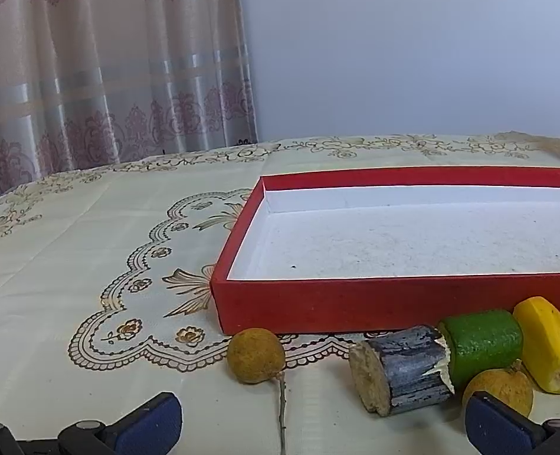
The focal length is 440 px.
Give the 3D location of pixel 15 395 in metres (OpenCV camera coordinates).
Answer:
(-0.155, 0.089, 0.207)

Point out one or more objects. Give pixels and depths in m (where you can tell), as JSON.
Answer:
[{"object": "red tray", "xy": [458, 305]}, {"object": "green cylinder", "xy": [485, 344], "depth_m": 0.169}, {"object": "patterned tablecloth", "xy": [33, 276], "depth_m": 0.347}, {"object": "grey-blue cane stub", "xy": [402, 376], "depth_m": 0.159}, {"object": "brown longan", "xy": [256, 356], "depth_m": 0.196}]

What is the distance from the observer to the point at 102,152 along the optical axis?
989mm

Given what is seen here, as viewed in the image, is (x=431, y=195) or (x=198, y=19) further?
(x=198, y=19)

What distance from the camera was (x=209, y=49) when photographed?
4.188ft

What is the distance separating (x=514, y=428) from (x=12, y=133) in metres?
0.968

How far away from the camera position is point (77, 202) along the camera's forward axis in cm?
52.7

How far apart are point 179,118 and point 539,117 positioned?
1010 millimetres

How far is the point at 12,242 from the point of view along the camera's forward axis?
0.440 metres

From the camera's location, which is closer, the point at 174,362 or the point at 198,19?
the point at 174,362

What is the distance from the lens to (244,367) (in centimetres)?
19.6

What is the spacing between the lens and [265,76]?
4.446 feet

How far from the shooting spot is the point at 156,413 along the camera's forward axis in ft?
0.375

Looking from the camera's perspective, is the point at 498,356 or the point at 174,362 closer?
the point at 498,356

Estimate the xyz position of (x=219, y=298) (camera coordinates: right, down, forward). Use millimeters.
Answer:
(-32, 36, 228)

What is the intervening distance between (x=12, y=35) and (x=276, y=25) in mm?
791

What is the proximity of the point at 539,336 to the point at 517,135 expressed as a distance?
0.599 m

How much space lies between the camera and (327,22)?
1.199 metres
